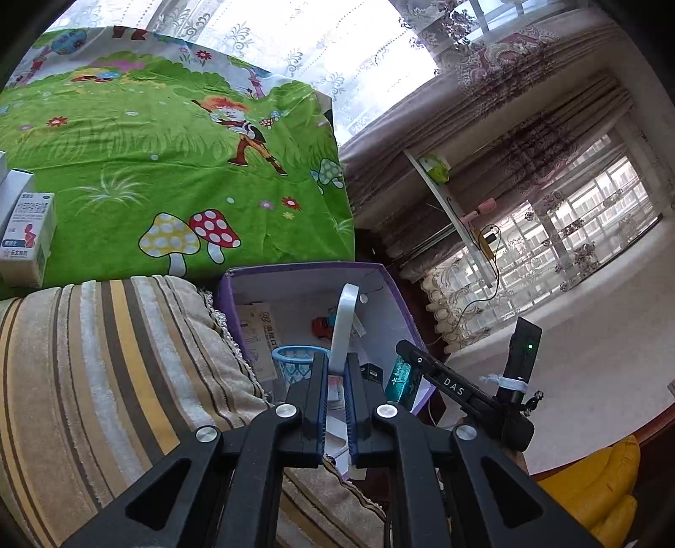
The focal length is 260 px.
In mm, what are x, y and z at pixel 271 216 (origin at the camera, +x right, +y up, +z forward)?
(-83, 101, 332)

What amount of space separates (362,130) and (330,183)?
2.307 feet

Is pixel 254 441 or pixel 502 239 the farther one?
pixel 502 239

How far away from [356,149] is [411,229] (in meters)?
0.851

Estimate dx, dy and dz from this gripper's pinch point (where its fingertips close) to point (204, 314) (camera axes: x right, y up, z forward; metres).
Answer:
(-0.099, 0.017, 0.053)

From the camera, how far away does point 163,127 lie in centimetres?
26.2

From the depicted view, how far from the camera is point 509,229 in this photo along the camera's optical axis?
1.374 metres

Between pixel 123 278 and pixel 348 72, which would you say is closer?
pixel 123 278

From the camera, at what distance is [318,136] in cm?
44.1

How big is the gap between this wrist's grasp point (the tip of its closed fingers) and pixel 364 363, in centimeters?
37.4

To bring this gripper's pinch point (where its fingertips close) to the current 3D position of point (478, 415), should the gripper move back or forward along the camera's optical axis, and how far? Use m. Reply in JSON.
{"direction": "forward", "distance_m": 0.047}

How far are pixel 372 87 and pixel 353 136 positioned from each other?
0.249 meters

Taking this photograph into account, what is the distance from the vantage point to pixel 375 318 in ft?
1.584

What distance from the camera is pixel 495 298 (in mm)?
1480

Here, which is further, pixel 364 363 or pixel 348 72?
pixel 348 72

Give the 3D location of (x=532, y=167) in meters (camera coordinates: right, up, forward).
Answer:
(1.163, 0.723, 1.056)

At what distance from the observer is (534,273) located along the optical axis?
1314 mm

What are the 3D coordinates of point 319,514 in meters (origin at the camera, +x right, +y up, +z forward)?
(-0.007, -0.112, 0.095)

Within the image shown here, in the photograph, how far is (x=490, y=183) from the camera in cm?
125.9

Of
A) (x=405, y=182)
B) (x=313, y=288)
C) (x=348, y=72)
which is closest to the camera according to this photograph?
(x=313, y=288)

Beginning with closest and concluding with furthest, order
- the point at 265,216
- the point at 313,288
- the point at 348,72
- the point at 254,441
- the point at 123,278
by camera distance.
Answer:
the point at 254,441
the point at 123,278
the point at 265,216
the point at 313,288
the point at 348,72

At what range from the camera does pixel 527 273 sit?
134.5cm

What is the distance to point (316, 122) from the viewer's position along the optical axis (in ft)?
1.438

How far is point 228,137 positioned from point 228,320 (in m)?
0.320

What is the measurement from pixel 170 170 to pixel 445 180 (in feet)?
3.607

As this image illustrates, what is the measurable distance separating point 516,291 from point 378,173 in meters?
1.176

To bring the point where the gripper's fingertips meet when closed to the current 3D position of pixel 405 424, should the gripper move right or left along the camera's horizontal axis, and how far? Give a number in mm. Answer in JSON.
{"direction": "right", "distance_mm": 23}
